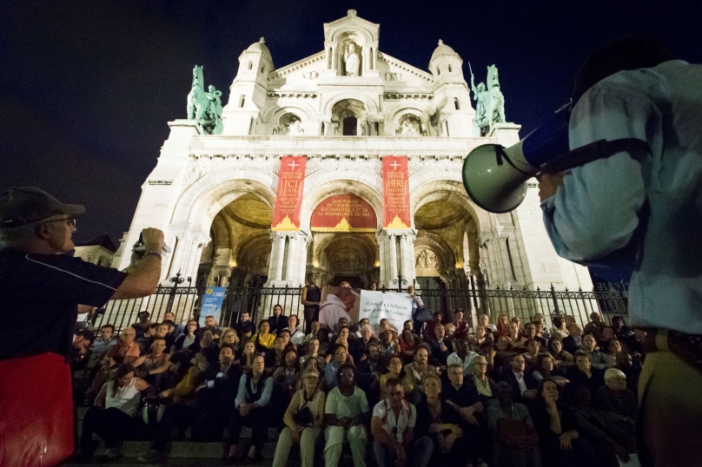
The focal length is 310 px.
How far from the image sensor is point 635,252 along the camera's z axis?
102 cm

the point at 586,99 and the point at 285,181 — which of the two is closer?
the point at 586,99

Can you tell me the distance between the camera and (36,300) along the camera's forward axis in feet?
5.10

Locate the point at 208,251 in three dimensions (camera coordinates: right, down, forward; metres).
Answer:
(-7.89, 0.98, 16.86)

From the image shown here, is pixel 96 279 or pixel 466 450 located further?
pixel 466 450

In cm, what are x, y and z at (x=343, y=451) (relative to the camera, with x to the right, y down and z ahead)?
(-10, 306, 428)

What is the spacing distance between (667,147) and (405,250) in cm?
1088

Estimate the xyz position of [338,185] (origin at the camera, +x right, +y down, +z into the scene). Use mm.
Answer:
(-553, -2118, 13414)

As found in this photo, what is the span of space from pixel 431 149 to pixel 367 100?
23.6 feet

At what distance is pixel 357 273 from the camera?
17641mm

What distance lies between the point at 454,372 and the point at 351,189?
9824 mm

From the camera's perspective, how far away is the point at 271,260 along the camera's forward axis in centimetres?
1183

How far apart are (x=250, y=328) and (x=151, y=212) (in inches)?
296

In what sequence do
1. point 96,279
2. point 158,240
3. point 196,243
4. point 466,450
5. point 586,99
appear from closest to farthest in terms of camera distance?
1. point 586,99
2. point 96,279
3. point 158,240
4. point 466,450
5. point 196,243

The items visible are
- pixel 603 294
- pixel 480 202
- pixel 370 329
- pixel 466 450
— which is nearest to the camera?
pixel 480 202

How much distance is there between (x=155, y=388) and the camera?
16.1 ft

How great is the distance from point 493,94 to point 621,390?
14054 millimetres

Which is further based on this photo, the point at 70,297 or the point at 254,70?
the point at 254,70

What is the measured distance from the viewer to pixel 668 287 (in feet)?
2.93

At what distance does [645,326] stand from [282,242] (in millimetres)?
11570

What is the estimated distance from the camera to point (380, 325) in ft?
24.6

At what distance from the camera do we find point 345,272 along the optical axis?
17781 millimetres

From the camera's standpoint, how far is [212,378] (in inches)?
197
